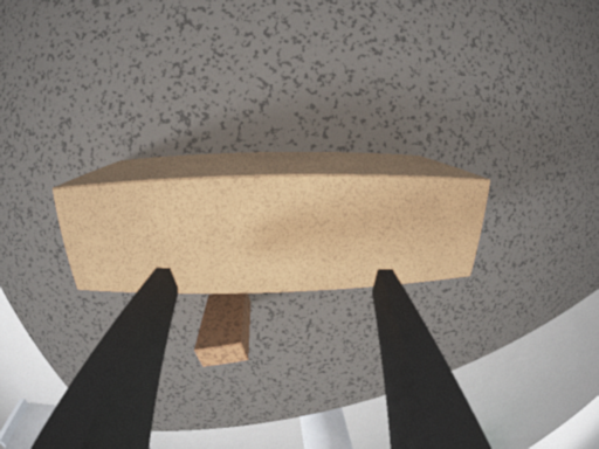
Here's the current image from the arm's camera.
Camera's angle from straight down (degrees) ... 21
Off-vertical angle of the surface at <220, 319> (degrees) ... 0
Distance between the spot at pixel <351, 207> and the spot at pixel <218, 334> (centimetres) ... 11.1
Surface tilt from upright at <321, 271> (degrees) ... 90
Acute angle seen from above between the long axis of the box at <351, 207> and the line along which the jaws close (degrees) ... 1
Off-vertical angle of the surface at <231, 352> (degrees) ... 89
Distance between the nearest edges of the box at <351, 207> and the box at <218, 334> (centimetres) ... 4.4
